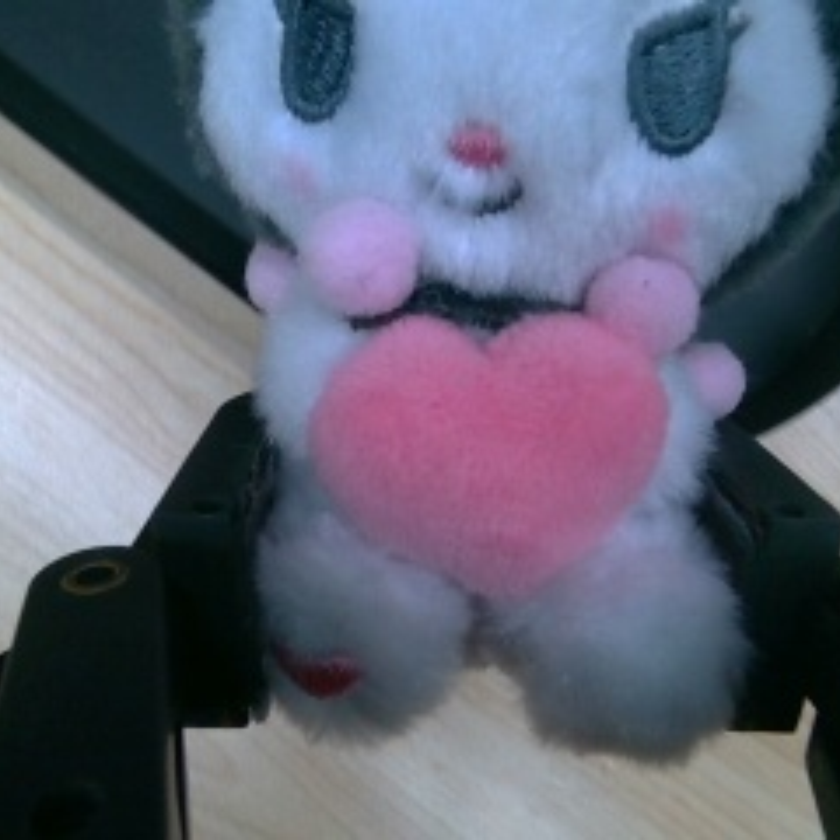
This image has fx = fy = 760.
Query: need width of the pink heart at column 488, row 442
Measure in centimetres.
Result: 2.6
